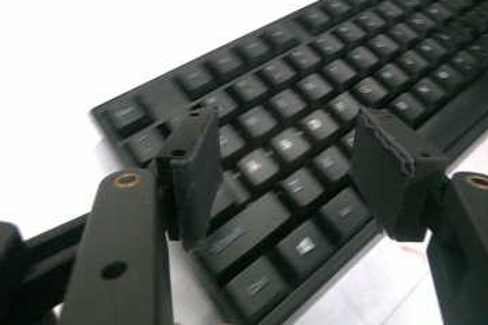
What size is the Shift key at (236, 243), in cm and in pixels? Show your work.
Actual size ≈ 3.8 cm
Opposite edges: (208, 266), (283, 206)
Apparent size = sqrt((283 - 208)^2 + (266 - 206)^2) = 96 px
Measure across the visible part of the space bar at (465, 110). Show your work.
Actual size ≈ 1.7 cm
Opposite edges: (455, 98), (475, 123)
Apparent size = sqrt((475 - 455)^2 + (123 - 98)^2) = 32 px
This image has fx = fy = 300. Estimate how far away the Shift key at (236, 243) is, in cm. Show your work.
Distance = focal length * actual size / apparent size = 300 * 3.8 / 96 = 11.9 cm
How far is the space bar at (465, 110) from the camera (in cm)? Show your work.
Distance = focal length * actual size / apparent size = 300 * 1.7 / 32 = 15.9 cm
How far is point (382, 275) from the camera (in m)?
0.133
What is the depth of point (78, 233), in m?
0.073
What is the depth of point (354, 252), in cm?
12.5
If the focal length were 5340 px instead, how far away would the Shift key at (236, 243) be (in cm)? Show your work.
Distance = focal length * actual size / apparent size = 5340 * 3.8 / 96 = 211.4 cm
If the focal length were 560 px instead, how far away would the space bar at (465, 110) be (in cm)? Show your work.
Distance = focal length * actual size / apparent size = 560 * 1.7 / 32 = 29.8 cm
